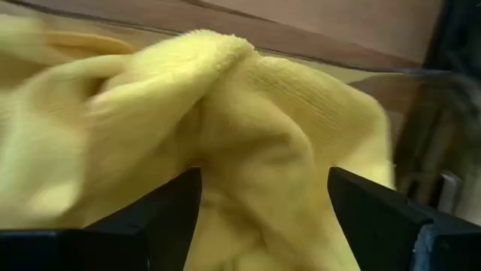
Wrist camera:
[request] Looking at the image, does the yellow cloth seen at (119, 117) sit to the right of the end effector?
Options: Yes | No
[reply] No
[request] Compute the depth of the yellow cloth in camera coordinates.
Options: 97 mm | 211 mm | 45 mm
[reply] 97 mm
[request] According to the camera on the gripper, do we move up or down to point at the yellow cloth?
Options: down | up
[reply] up
